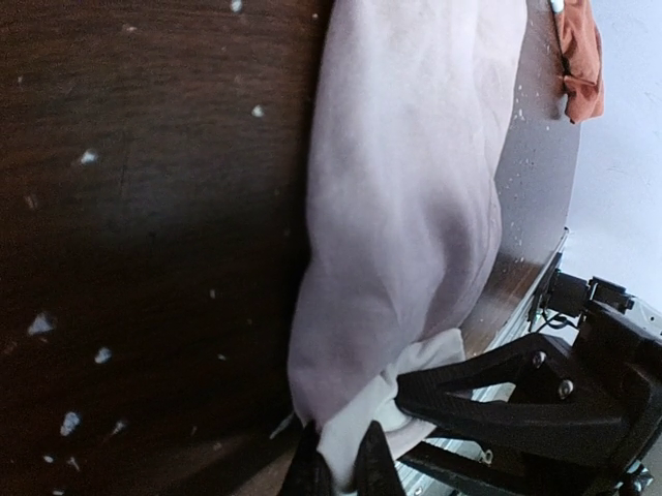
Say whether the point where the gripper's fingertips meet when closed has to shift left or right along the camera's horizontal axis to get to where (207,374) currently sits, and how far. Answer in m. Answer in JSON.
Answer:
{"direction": "left", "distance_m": 0.029}

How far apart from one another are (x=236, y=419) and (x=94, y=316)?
0.145 feet

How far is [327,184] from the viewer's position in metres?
0.070

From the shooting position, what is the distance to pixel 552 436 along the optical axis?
82 millimetres

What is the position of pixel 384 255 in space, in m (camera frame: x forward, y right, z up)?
(0.078, 0.010, 0.001)

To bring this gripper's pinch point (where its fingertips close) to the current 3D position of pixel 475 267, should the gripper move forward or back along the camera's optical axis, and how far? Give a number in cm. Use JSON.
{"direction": "forward", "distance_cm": 2.1}

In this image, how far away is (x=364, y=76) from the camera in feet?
0.215

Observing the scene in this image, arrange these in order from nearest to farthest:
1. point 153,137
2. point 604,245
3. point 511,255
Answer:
point 153,137 < point 511,255 < point 604,245

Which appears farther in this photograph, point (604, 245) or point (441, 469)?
point (604, 245)

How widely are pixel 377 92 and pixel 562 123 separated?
0.349 m

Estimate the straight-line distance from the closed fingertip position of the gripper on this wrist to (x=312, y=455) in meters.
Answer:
0.023

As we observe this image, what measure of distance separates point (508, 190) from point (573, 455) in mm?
149

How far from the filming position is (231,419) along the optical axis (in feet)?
0.243

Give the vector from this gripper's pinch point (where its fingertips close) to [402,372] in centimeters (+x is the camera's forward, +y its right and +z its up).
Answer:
(1.1, 1.9, 1.6)

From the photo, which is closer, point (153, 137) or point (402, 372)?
point (153, 137)

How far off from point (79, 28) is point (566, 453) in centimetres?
15.0

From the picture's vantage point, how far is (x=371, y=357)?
0.081 m

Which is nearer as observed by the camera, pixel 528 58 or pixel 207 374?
pixel 207 374

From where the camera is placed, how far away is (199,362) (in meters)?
0.063

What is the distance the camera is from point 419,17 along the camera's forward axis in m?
0.073

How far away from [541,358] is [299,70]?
0.405 feet

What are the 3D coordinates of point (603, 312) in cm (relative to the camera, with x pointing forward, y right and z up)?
(11.6, 11.0, -2.3)

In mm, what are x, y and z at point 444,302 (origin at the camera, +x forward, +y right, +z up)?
(112, 35, -15)

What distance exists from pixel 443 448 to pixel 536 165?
218 millimetres

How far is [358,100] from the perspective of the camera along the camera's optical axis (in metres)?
0.066

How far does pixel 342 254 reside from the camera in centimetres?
7.5

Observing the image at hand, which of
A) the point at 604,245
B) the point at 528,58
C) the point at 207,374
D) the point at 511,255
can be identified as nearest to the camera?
the point at 207,374
